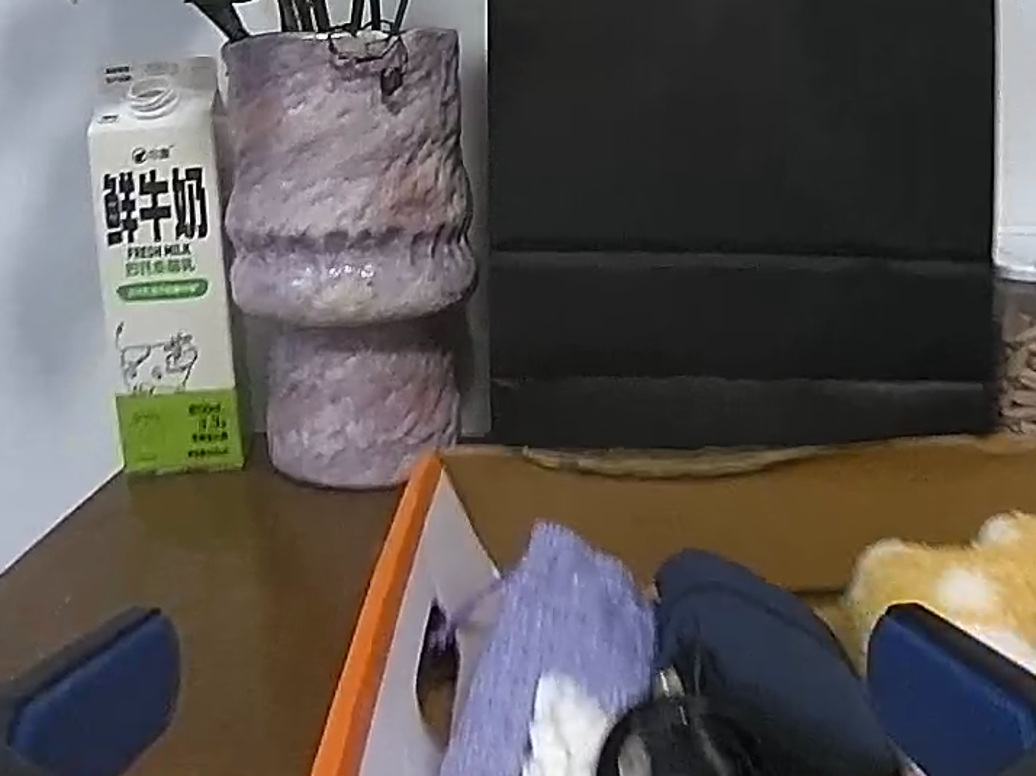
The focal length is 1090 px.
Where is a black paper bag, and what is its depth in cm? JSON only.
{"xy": [739, 147], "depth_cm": 51.9}
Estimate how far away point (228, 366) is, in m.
0.599
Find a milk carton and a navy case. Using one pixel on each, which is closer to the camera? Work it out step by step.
Milk carton: pixel (166, 306), depth ≈ 58.6 cm
Navy case: pixel (753, 654), depth ≈ 28.4 cm
Comparison: 28.4 < 58.6
Closer to the camera: navy case
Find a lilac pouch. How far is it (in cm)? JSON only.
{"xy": [550, 654], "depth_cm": 31.8}
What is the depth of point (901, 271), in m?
0.517
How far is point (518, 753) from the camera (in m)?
0.281
